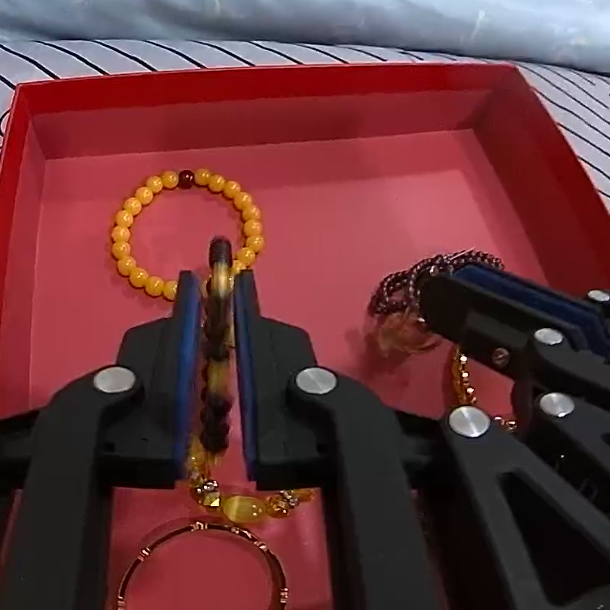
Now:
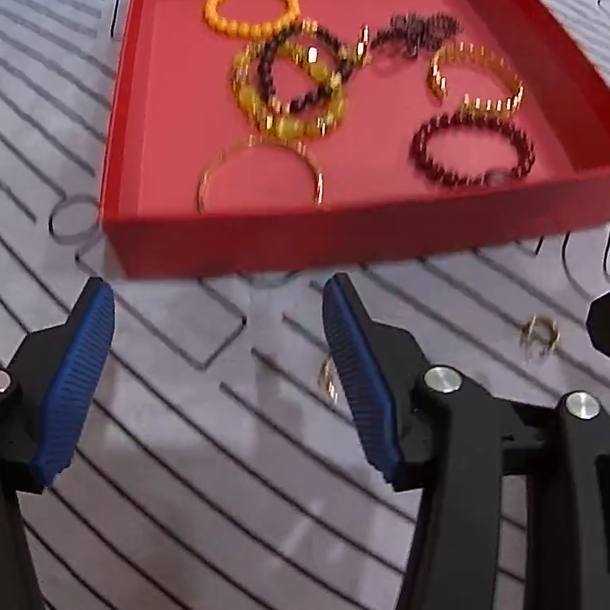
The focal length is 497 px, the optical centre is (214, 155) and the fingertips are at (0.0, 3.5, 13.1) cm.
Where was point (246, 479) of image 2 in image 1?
out of view
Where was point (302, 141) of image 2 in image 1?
[261, 523]
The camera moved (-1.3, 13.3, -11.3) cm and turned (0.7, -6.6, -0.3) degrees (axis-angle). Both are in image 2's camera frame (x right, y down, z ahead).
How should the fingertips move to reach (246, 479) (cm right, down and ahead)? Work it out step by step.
Match in image 1: out of view, so can't triangulate
Depth by eye ≈ 14.9 cm
Right of the camera ≈ 1.1 cm
Down from the camera ≈ 11.5 cm
Offset = (right, down, depth) - fingertips = (1.1, 11.5, 14.9) - (0.0, 3.5, 13.1) = (1.1, 8.0, 1.8) cm
Would closing now pinch that exact spot? no
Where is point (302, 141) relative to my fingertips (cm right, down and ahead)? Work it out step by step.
Match in image 1: (261, 523)
Lens distortion: too large to triangulate
Depth by eye ≈ 24.4 cm
Right of the camera = (x - centre x) * depth / focal length = (302 - 214) * 24.4 / 497 = 4.3 cm
Down from the camera = (y - centre y) * depth / focal length = (141 - 155) * 24.4 / 497 = -0.7 cm
Offset = (right, down, depth) - fingertips = (4.3, -0.7, 24.4) - (0.0, 3.5, 13.1) = (4.3, -4.2, 11.3) cm
Would closing now pinch that exact spot? no
